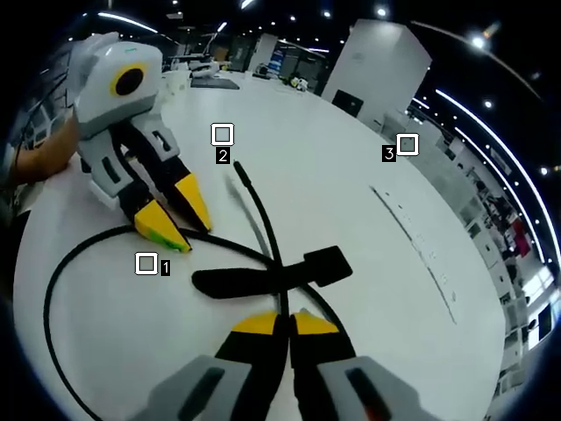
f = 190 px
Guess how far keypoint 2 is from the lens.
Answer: Approximately 27.4 cm
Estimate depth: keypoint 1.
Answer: Approximately 11.2 cm
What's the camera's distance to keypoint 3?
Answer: Approximately 178.8 cm
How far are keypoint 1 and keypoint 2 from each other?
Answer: Approximately 24.4 cm
